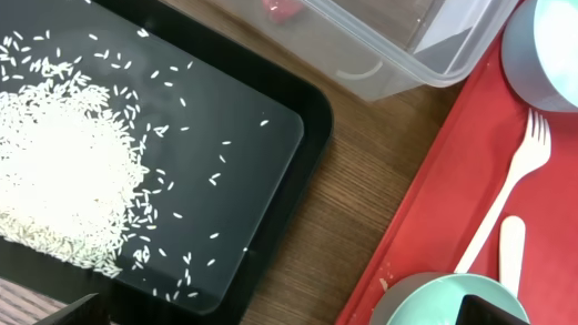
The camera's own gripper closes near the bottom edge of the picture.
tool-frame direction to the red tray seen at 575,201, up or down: down
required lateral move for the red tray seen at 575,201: right
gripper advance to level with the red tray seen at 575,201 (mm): 208
